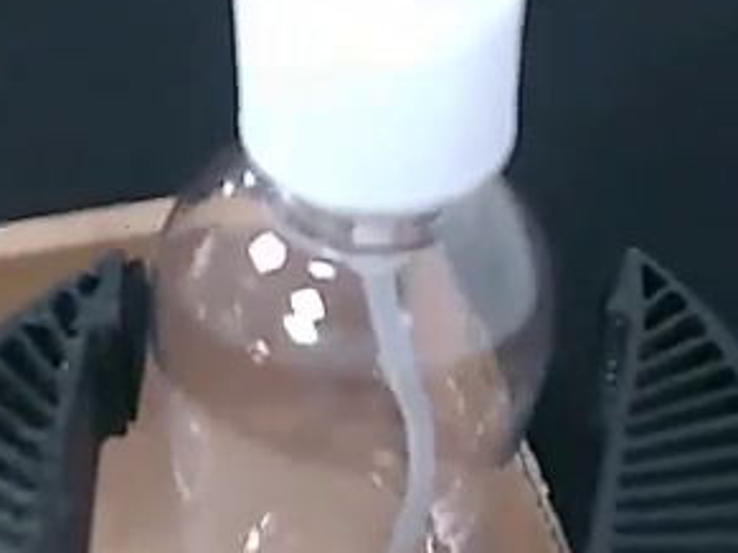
Need the closer of the surface at (696, 186) and the surface at (82, 338) to the camera.
1. the surface at (82, 338)
2. the surface at (696, 186)
Answer: 1. the surface at (82, 338)
Looking at this photo, what's the depth of the surface at (533, 64)?
1. 1200 mm
2. 434 mm
3. 722 mm
4. 261 mm
Answer: 4. 261 mm
Estimate depth: the surface at (181, 171).
1. 515 mm
2. 244 mm
Answer: 2. 244 mm
How much distance separates the camera from the surface at (100, 150)?
1. 245 mm
2. 151 mm
Answer: 1. 245 mm
Distance of the surface at (26, 194) relative to the surface at (214, 24)?
1. 63 mm
2. 137 mm
3. 299 mm
Answer: 1. 63 mm
Say the depth of the surface at (26, 194).
1. 239 mm
2. 65 mm
3. 125 mm
4. 458 mm
Answer: 1. 239 mm
Between the surface at (82, 338) and the surface at (181, 171), what's the distance?
1. 137 mm
2. 74 mm
Answer: 1. 137 mm
I want to know how far the surface at (214, 24) is from the camera.
1. 151 mm
2. 85 mm
3. 268 mm
4. 476 mm
Answer: 3. 268 mm
